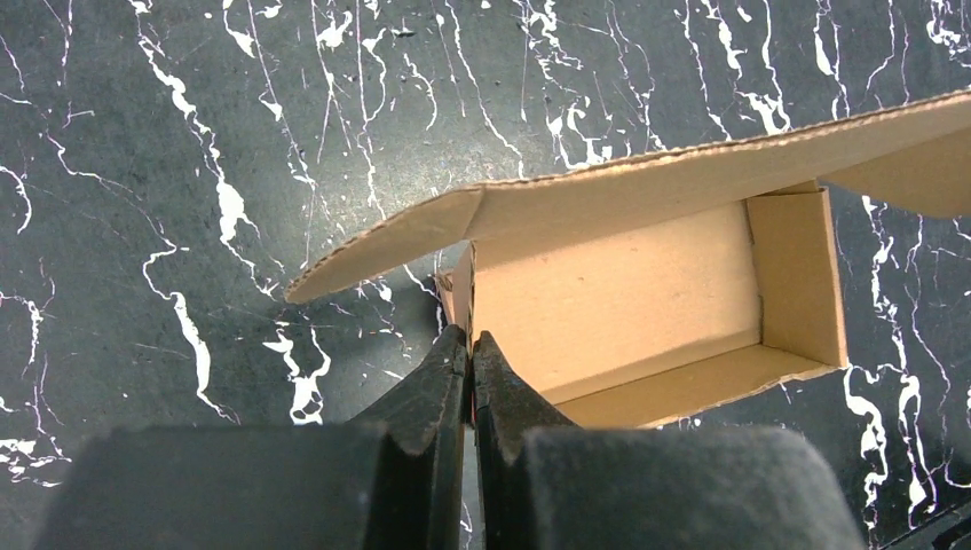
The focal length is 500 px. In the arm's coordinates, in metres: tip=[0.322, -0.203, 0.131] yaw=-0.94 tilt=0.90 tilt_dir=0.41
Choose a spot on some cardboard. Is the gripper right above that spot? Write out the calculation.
Cardboard: at (645, 275)
Going straight down, the gripper lands at: (414, 312)
Offset right in the image ≈ 0.123 m
Offset up in the image ≈ 0.019 m
Image right, in the arm's axes = (cos(yaw), sin(yaw)) = (cos(-0.94), sin(-0.94)) = (0.590, -0.808)
Image up, in the arm's axes = (-sin(yaw), cos(yaw)) = (0.808, 0.590)
Move = offset right × image right + offset up × image up = 0.123 × (0.590, -0.808) + 0.019 × (0.808, 0.590) = (0.088, -0.088) m
New position = tip + move = (0.322, -0.203) + (0.088, -0.088) = (0.410, -0.291) m
Length of the move = √(0.088² + (-0.088)²) = 0.124 m
Lined up (within 0.02 m)? 0.124 ≥ 0.02, so no
